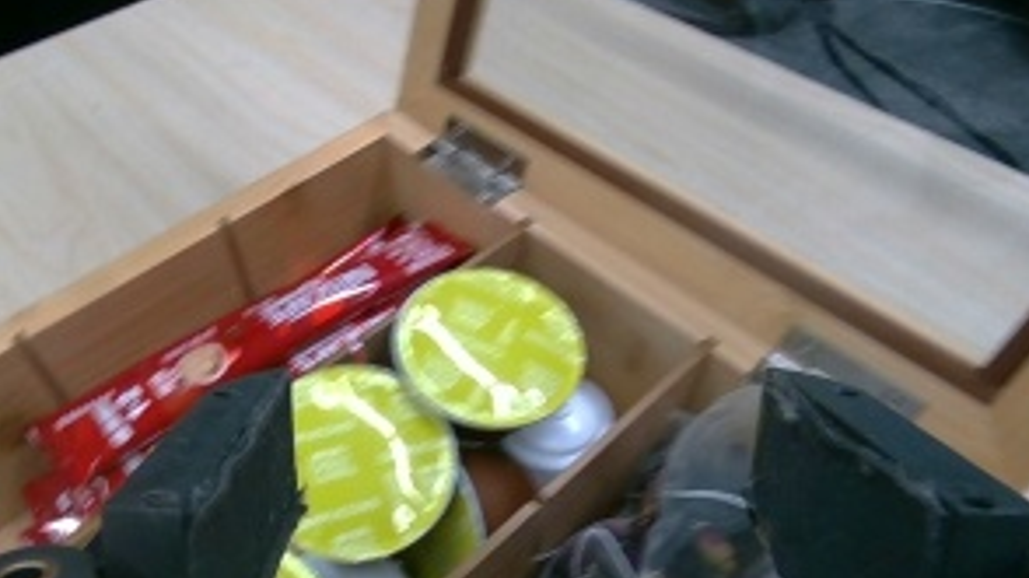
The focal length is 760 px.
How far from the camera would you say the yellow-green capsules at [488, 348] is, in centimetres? 21.2cm
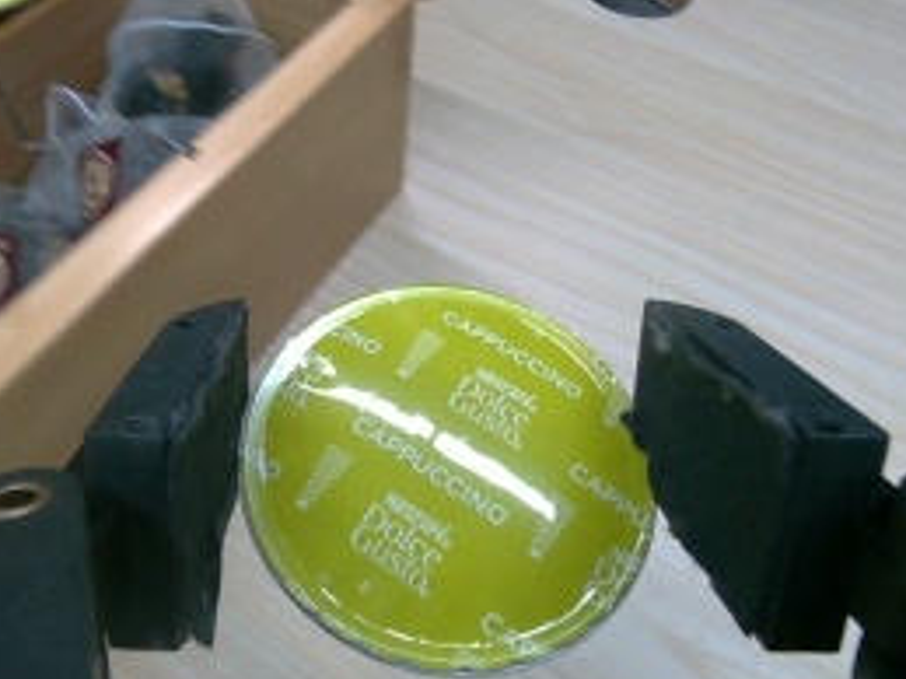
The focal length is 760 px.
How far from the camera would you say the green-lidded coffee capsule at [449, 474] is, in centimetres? 8.3cm
